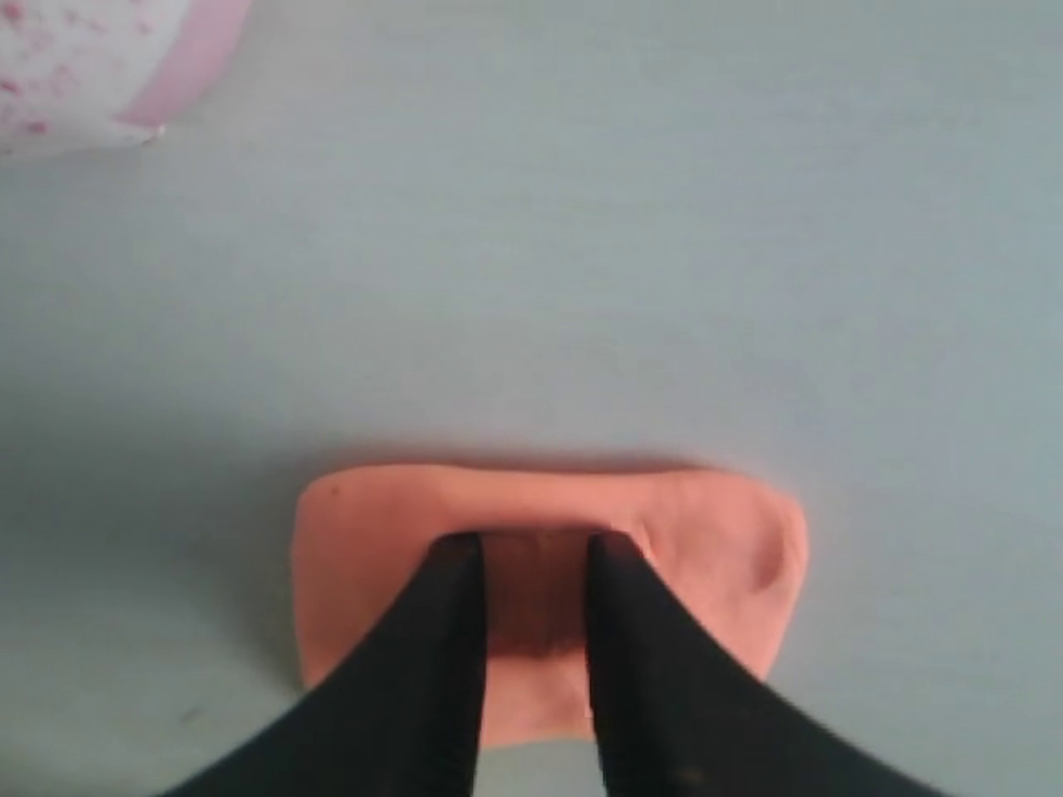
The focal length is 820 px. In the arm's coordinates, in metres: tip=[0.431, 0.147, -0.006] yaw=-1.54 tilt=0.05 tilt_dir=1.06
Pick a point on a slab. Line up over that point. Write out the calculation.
Slab: pixel (706, 535)
Where the gripper would land: (539, 591)
Offset right in the picture ≈ 0.024 m
Offset up in the picture ≈ 0.008 m
Picture right, in the arm's axes = (cos(yaw), sin(yaw)) = (cos(-1.54), sin(-1.54)) = (0.031, -1.000)
Picture up, in the arm's axes = (-sin(yaw), cos(yaw)) = (1.000, 0.031)
Move = offset right × picture right + offset up × picture up = 0.024 × (0.031, -1.000) + 0.008 × (1.000, 0.031) = (0.009, -0.024) m
Goal = tip + move = (0.431, 0.147) + (0.009, -0.024) = (0.440, 0.123) m
Length of the move = √(0.009² + (-0.024)²) = 0.026 m
Lined up before moving (within 0.02 m)? 0.026 ≥ 0.02, so no
